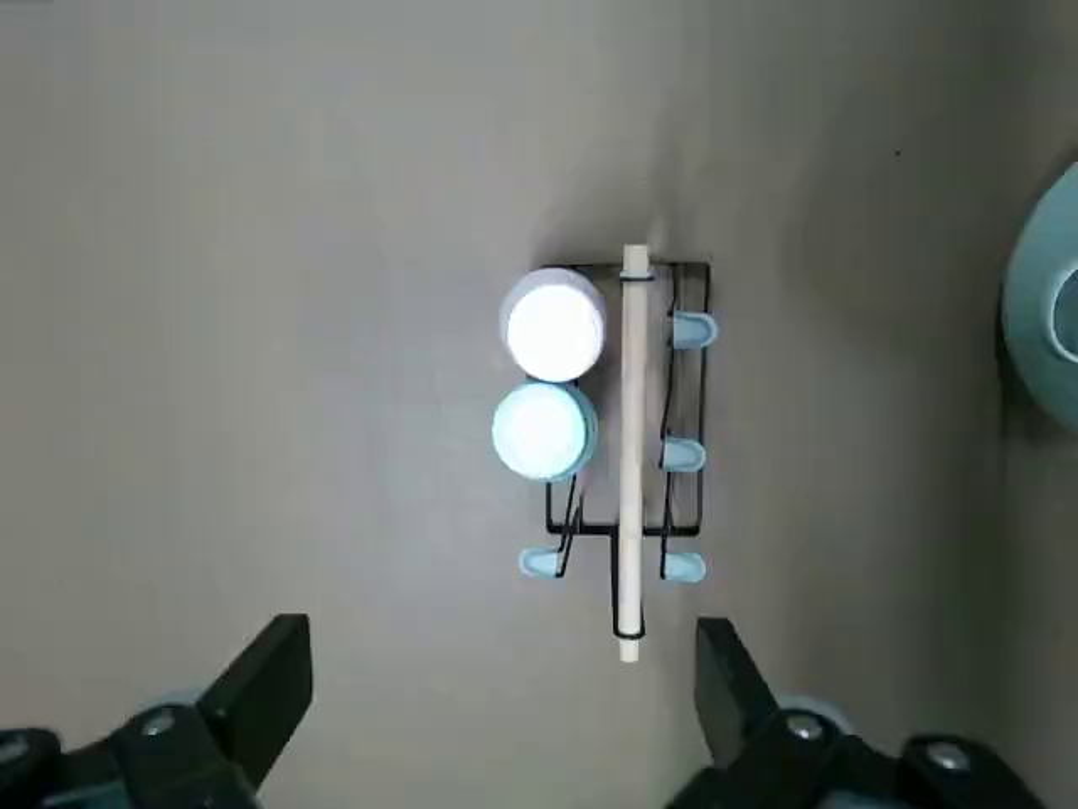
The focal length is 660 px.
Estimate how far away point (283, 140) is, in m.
0.520
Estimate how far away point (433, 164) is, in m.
0.516
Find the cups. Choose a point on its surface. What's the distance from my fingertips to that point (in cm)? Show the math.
Where the fingertips would meet: pixel (507, 626), depth ≈ 15.6 cm
Cups: pixel (543, 433), depth ≈ 39.3 cm
Ahead = object depth - fingertip depth = 39.3 - 15.6 = 23.7 cm
Right of the fingertips ≈ 0.9 cm
Down from the fingertips ≈ -3.9 cm
Total distance = sqrt(ahead^2 + right^2 + down^2) = sqrt(23.7^2 + 0.9^2 + (-3.9)^2) = 24.0 cm
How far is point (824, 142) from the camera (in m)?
0.492
